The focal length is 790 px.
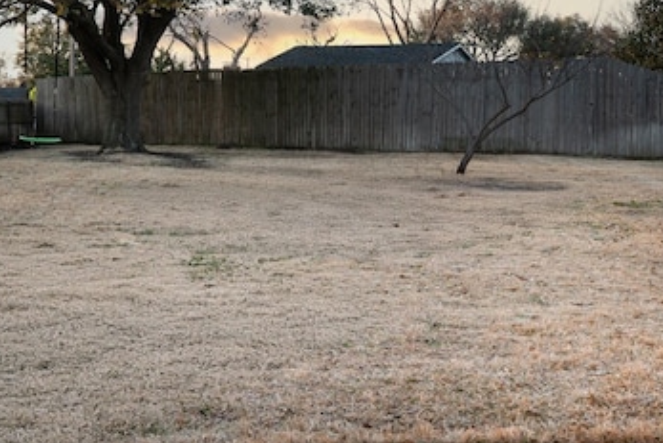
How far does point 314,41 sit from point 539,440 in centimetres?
3208

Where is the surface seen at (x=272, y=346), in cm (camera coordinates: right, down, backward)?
(-30, 61, -395)

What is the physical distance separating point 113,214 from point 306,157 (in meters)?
9.48

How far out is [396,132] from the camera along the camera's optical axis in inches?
760

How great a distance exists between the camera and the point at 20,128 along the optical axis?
2220 centimetres

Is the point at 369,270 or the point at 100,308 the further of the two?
the point at 369,270

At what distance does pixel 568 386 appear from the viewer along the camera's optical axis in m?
3.43

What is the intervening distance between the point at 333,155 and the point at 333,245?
38.1 feet

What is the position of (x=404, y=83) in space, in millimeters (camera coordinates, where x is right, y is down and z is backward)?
(1728, -3327, -18995)

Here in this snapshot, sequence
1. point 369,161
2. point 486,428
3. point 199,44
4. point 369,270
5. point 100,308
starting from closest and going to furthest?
1. point 486,428
2. point 100,308
3. point 369,270
4. point 369,161
5. point 199,44

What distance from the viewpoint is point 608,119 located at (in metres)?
17.9

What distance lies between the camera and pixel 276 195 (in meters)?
10.5

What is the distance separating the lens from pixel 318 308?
4718 mm

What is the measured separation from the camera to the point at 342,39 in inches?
1510

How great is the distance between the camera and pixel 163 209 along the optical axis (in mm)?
9130

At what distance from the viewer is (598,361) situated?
378cm

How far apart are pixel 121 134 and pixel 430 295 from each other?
48.3ft

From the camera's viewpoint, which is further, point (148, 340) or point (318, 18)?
point (318, 18)

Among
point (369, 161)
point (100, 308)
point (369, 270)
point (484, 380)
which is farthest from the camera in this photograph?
point (369, 161)

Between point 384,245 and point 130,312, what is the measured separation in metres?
2.83

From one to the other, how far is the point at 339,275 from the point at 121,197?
538 cm

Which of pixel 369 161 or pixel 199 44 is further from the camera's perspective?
pixel 199 44

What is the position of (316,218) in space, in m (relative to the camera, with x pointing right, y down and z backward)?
(-0.17, -0.04, -8.44)
